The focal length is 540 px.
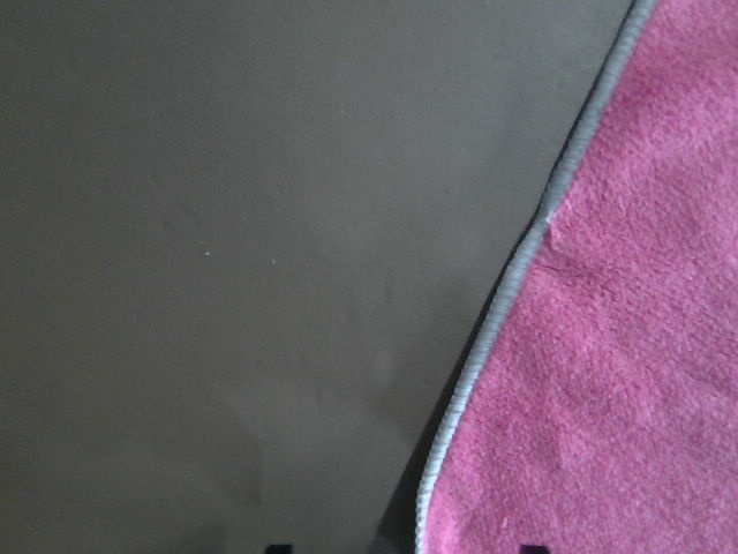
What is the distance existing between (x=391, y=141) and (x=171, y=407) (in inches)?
4.37

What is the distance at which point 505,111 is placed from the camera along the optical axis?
17.9 centimetres

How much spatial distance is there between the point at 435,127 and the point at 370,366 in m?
0.082

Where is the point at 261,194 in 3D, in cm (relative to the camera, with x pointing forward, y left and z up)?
(17.0, 3.4, 2.7)

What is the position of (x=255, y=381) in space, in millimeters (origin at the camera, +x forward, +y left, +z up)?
(174, 37, -33)

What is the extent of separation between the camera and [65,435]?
0.167 metres

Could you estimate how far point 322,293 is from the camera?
17.5 centimetres

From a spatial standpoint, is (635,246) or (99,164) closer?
(99,164)

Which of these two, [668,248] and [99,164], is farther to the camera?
[668,248]

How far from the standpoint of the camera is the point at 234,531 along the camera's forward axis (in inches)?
6.95

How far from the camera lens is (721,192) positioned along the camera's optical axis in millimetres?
189

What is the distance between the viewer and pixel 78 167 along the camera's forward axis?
162 mm

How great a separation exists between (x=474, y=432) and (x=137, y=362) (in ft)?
0.369

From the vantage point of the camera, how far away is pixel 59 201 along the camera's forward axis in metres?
0.162

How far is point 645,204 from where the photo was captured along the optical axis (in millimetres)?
186

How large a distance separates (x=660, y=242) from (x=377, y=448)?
12.1cm

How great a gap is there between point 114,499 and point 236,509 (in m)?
0.038

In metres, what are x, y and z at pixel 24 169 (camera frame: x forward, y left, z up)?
(0.160, 0.103, 0.033)

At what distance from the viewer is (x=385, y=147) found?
174mm

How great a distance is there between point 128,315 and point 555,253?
141 mm
